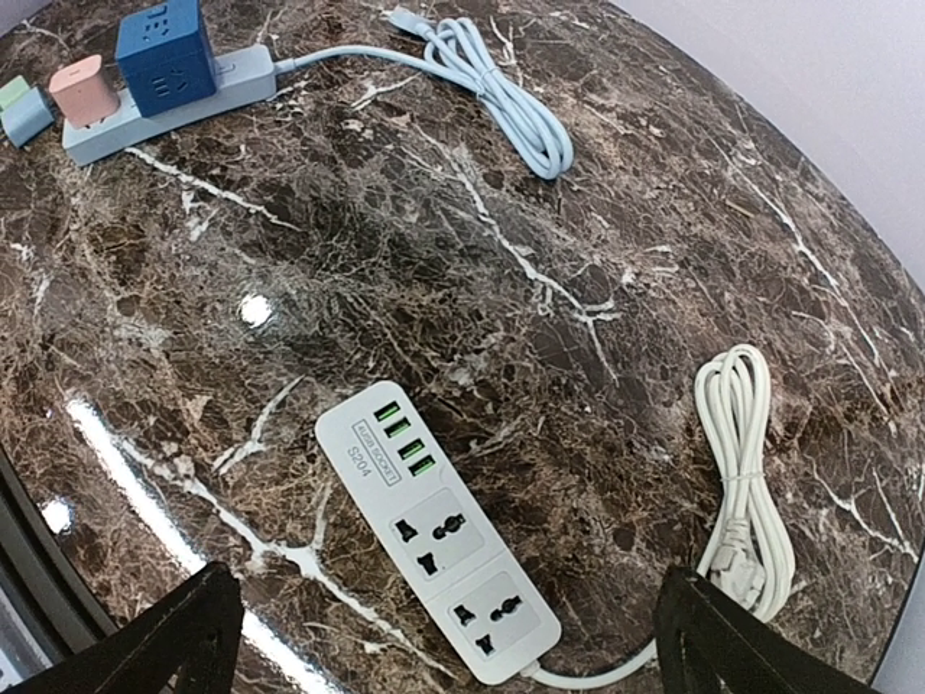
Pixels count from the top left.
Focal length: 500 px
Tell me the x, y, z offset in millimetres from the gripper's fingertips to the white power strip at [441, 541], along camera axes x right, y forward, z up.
(-4, 126, -38)

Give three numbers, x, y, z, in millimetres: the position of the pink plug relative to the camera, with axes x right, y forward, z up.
(-257, 247, 180)

